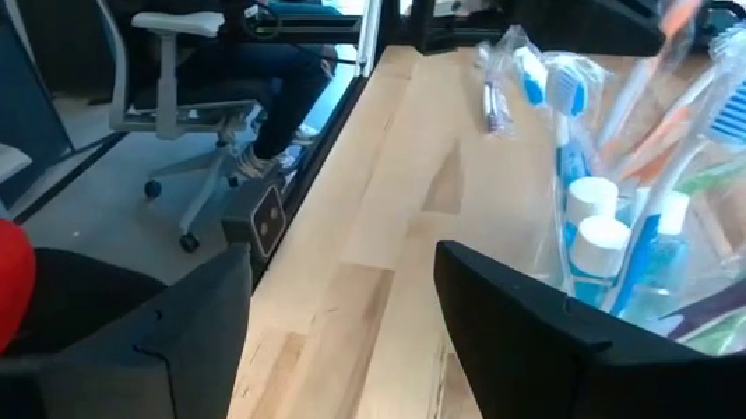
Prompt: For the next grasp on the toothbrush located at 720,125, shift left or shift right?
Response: right

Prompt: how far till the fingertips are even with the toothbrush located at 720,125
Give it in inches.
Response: 2.5

